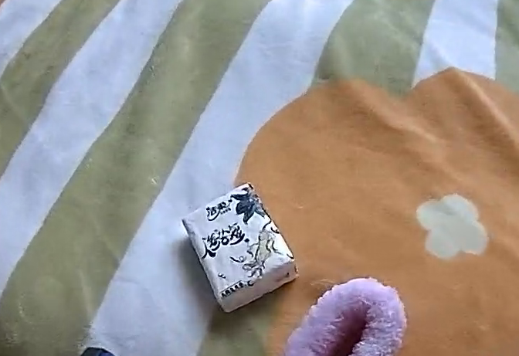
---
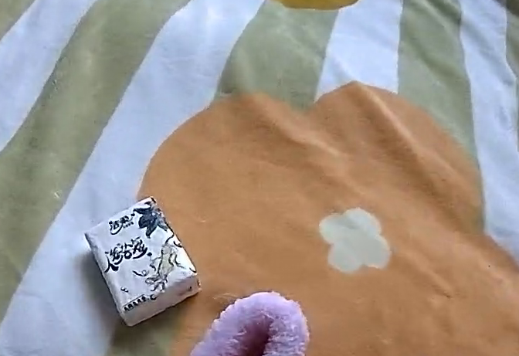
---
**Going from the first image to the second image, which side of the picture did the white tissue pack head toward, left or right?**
Left

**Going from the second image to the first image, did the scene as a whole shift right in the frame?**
Yes

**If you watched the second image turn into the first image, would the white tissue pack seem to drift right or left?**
Right

